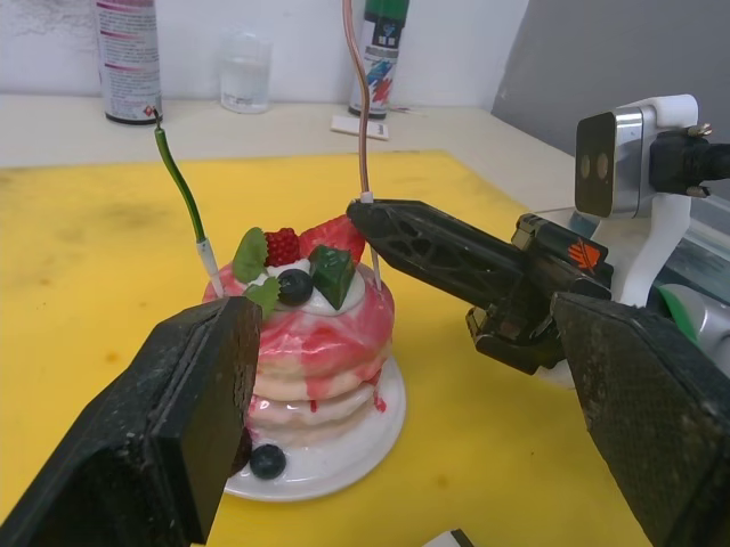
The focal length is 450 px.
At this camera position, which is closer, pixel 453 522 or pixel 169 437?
pixel 169 437

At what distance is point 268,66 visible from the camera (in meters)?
0.636

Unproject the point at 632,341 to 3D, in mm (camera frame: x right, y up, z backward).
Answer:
(43, -11, -72)

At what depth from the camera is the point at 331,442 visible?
198 mm

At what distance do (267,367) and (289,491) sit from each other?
56mm

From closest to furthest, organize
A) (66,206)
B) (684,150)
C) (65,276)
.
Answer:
1. (684,150)
2. (65,276)
3. (66,206)

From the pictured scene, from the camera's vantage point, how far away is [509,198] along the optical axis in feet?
1.676

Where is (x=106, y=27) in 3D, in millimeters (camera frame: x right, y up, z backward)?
(-270, 257, -462)

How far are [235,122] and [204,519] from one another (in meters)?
0.597

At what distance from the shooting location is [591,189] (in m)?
0.177

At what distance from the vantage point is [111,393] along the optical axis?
2.42 inches

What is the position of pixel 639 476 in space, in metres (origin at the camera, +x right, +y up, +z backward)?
(0.044, -0.032, -0.072)

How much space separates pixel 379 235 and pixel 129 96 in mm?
456

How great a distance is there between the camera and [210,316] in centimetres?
7.9

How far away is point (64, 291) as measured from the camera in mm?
261

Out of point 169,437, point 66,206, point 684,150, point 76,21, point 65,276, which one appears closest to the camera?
point 169,437

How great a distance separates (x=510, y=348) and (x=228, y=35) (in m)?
0.612

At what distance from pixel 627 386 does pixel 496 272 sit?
0.348 ft

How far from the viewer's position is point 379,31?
653 mm

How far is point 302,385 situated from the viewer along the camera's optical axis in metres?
0.172

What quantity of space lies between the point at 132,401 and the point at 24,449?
176 millimetres

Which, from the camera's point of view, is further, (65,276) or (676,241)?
(65,276)
